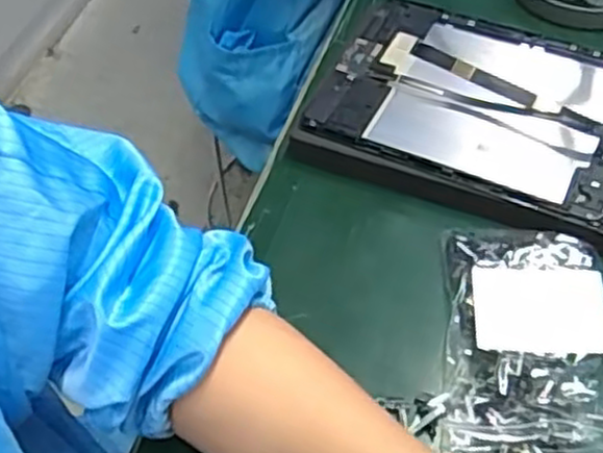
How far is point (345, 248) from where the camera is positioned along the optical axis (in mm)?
484

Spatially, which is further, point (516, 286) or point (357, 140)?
point (357, 140)

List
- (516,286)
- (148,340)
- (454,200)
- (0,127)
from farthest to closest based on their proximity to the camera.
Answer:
(454,200)
(516,286)
(148,340)
(0,127)

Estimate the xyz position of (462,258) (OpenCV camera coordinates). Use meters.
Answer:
(0.096, 0.019, 0.454)

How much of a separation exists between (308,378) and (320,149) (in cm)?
20.8

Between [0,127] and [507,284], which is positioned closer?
[0,127]

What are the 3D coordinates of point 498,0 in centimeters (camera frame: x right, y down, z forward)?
(16.9, -19.4, 65.2)

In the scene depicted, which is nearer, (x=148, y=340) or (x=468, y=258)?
(x=148, y=340)

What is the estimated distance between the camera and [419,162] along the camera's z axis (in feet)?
1.582

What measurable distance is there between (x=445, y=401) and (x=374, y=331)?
0.197 feet

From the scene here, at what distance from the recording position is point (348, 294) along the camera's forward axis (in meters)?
0.462

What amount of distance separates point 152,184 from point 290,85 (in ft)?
1.860

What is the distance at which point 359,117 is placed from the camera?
506 millimetres

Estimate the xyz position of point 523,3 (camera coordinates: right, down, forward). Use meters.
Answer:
(0.178, -0.179, 0.608)

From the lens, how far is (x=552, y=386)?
0.400 metres

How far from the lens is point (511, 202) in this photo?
0.467 meters

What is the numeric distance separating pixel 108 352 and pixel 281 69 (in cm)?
61.0

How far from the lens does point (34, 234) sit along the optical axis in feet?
0.927

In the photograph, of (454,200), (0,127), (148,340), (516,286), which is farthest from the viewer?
(454,200)

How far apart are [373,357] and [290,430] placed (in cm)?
11.9

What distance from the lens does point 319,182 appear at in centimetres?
51.5

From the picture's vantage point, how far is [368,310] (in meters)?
0.453

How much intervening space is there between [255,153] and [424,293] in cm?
57.4
